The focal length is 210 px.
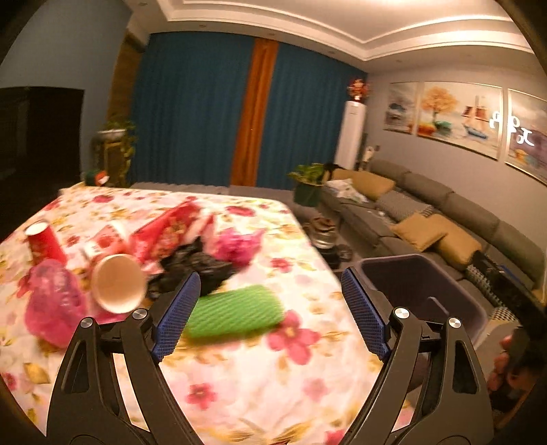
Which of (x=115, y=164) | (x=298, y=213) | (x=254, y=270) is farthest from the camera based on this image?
(x=115, y=164)

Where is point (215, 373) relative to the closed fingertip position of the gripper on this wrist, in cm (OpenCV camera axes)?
(-5.5, 12.1, 3.1)

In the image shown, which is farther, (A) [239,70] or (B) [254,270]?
(A) [239,70]

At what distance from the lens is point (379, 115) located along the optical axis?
263.7cm

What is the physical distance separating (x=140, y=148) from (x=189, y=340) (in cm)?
315.0

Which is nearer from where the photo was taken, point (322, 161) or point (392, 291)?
point (392, 291)

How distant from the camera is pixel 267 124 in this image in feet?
9.26

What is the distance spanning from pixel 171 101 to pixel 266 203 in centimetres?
271.9

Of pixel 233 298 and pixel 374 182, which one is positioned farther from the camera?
pixel 374 182

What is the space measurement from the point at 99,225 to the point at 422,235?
6.021 feet

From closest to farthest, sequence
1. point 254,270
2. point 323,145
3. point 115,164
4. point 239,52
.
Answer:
point 254,270, point 115,164, point 239,52, point 323,145

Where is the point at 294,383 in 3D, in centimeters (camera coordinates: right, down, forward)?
(2.4, 16.9, 16.4)

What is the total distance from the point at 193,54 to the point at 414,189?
336.2 cm

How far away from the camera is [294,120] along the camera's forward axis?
287.5 cm

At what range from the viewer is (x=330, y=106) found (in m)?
2.87

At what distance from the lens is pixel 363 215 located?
5.902 feet

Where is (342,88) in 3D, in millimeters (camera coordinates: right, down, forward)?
(1144, -2102, 2770)

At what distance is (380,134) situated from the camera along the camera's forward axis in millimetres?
2670

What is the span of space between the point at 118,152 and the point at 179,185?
4.270 ft

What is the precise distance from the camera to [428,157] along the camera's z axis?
1.85m

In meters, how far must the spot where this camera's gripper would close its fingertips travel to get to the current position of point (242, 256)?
0.20

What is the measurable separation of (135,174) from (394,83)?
411.2cm

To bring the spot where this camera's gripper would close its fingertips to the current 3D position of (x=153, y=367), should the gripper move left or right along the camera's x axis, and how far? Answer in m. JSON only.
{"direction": "left", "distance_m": 0.036}

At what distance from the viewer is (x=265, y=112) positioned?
9.014 feet

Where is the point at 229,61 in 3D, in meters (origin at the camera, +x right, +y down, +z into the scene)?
(-0.600, -2.226, 2.315)

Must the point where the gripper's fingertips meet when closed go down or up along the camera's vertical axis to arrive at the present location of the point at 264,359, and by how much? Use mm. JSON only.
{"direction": "down", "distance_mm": 118}

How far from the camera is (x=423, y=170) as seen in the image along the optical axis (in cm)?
194.2
